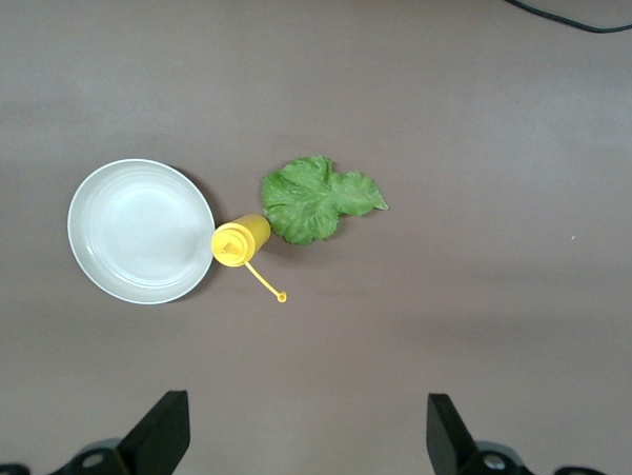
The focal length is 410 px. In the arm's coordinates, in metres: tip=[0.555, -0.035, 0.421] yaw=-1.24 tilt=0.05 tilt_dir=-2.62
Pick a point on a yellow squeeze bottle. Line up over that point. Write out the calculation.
Yellow squeeze bottle: at (239, 237)
Spot straight below the gripper: (325, 247)
Error right in the picture ≈ -0.089 m
Error up in the picture ≈ 0.035 m
Picture right, in the arm's axes = (cos(yaw), sin(yaw)) = (cos(-1.24), sin(-1.24)) = (0.325, -0.946)
Picture up, in the arm's axes = (-sin(yaw), cos(yaw)) = (0.946, 0.325)
Move = error right × picture right + error up × picture up = -0.089 × (0.325, -0.946) + 0.035 × (0.946, 0.325) = (0.004, 0.096) m
Target = tip + move = (0.555, -0.035) + (0.004, 0.096) = (0.559, 0.061) m
Distance to move = √(0.004² + 0.096²) = 0.096 m
Lined up to begin with (within 0.02 m)? 0.096 ≥ 0.02, so no
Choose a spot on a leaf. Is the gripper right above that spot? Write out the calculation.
Leaf: at (305, 197)
Spot straight below the gripper: (325, 247)
Error right in the picture ≈ -0.026 m
Error up in the picture ≈ 0.071 m
Picture right, in the arm's axes = (cos(yaw), sin(yaw)) = (cos(-1.24), sin(-1.24)) = (0.325, -0.946)
Picture up, in the arm's axes = (-sin(yaw), cos(yaw)) = (0.946, 0.325)
Move = error right × picture right + error up × picture up = -0.026 × (0.325, -0.946) + 0.071 × (0.946, 0.325) = (0.059, 0.048) m
Target = tip + move = (0.555, -0.035) + (0.059, 0.048) = (0.614, 0.013) m
Distance to move = √(0.059² + 0.048²) = 0.076 m
Lined up (within 0.02 m)? 0.076 ≥ 0.02, so no
